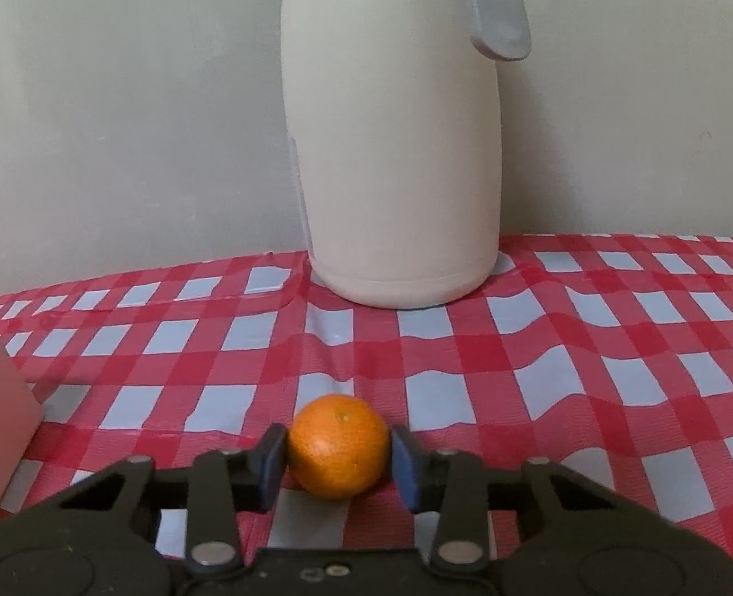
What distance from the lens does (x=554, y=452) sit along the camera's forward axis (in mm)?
146

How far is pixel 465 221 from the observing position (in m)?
0.227

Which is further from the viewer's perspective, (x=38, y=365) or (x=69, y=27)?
(x=69, y=27)

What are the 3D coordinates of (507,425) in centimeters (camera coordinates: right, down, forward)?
(6.1, 5.3, 16.8)

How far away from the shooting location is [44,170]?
33.1cm

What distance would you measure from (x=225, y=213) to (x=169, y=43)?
0.553 ft

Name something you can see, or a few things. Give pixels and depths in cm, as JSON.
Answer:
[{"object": "tall cream thermos jug", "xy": [397, 149], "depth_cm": 19.7}, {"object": "small orange", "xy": [339, 446], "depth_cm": 12.0}]

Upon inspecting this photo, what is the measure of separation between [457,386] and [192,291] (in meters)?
0.206

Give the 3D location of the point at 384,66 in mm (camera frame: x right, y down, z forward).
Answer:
(10, -109, 176)

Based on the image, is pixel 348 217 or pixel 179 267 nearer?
pixel 348 217

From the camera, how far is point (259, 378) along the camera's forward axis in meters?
0.208

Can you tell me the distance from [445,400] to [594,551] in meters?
0.134

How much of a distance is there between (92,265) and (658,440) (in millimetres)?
505

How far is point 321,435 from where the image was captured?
0.122m

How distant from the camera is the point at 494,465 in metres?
0.150

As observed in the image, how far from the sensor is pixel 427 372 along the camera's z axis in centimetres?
20.1

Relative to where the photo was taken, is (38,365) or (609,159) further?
(609,159)

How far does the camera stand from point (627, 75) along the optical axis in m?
0.278
